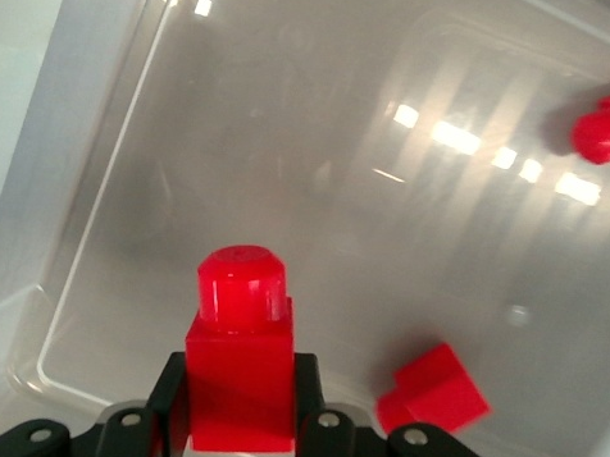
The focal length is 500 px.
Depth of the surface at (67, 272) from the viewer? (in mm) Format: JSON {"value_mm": 279}
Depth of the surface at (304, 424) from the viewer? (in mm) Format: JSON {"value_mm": 120}
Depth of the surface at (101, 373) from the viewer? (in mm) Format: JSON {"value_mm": 298}
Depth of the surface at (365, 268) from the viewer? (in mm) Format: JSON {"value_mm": 287}
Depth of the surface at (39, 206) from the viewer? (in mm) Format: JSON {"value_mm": 250}
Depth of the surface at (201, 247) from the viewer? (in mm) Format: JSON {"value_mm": 279}
